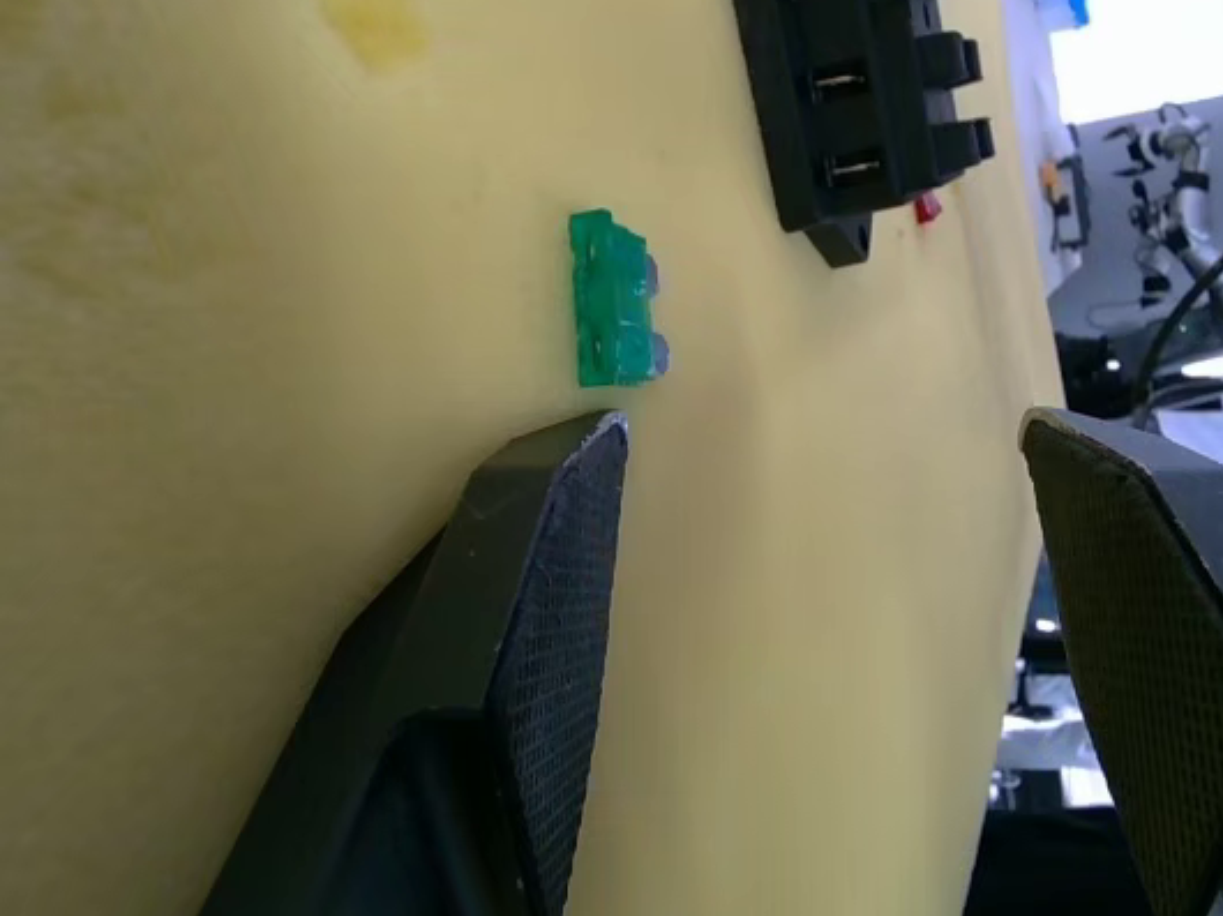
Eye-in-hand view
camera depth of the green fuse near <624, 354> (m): 0.100
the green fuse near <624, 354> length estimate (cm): 1.8
